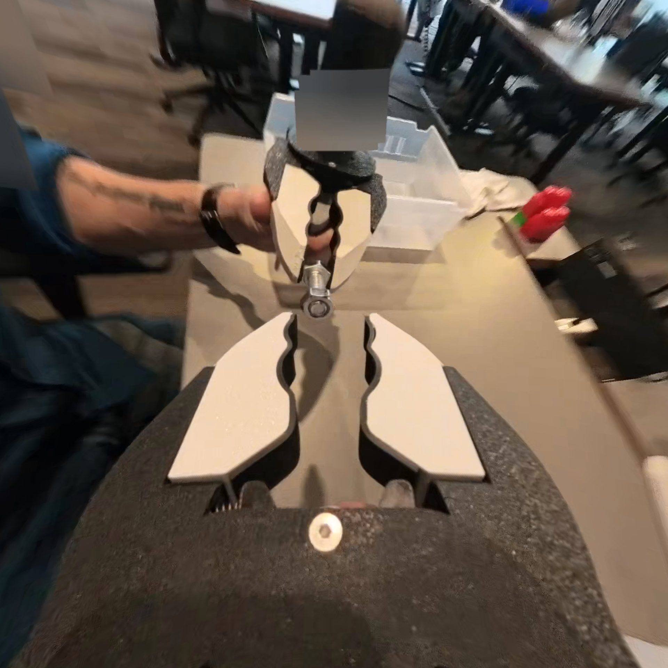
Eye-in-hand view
Question: Guess how far the point at <266, 15> is from the lens.
Answer: Around 1.12 metres.

Question: For this image, determine the depth of the point at <147, 478>.
Answer: Around 0.06 metres.

Question: How far is it from the point at <266, 15> over to the point at <245, 235>?
Answer: Around 1.45 metres.

Question: Find the distance between the point at <663, 86> and the camera.
Answer: Around 2.89 metres.

Question: the camera and the point at <556, 92> less than 4 metres apart? (yes/no)
Answer: Yes.

